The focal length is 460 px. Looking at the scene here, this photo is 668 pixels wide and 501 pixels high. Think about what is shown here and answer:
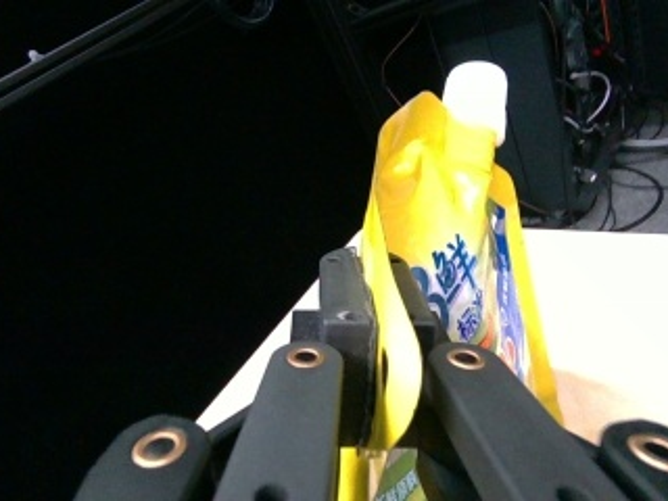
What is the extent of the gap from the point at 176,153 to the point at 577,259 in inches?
32.67

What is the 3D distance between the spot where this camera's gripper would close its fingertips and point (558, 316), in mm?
286

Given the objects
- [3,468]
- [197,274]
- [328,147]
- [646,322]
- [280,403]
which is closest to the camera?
[280,403]

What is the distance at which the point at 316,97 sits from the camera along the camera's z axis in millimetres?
1226

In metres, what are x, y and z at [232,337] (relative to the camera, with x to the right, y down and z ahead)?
(-0.247, 0.211, 1.093)

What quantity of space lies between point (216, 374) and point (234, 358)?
60 millimetres

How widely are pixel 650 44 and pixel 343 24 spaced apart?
0.94 meters

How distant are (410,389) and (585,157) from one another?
1.52 metres

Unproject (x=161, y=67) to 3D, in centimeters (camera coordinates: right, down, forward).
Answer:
(-36.1, -38.2, 93.0)

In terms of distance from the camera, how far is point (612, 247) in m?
0.37

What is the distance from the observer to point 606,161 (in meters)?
1.41

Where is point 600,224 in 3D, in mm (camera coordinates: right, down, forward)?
(768, -75, 1343)

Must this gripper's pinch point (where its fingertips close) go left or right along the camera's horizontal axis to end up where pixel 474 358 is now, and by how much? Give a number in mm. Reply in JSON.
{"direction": "right", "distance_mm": 19}

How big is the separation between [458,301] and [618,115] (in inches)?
64.25

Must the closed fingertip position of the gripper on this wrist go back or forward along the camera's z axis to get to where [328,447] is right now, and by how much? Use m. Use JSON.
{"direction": "back", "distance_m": 0.058}

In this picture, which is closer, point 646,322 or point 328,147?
point 646,322

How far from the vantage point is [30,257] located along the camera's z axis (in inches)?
31.25

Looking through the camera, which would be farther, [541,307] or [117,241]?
[117,241]

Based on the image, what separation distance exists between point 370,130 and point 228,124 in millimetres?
431

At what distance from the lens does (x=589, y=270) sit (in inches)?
14.31

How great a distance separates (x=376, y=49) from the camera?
4.039ft

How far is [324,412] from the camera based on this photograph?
0.06 m

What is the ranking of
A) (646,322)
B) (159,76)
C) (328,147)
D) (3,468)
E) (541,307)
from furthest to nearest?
(328,147) → (159,76) → (3,468) → (541,307) → (646,322)

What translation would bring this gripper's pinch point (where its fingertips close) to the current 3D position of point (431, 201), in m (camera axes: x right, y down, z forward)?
(0.024, -0.021, 0.020)

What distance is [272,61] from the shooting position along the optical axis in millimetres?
1119

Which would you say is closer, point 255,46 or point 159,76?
point 159,76

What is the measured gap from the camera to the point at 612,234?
38.0 centimetres
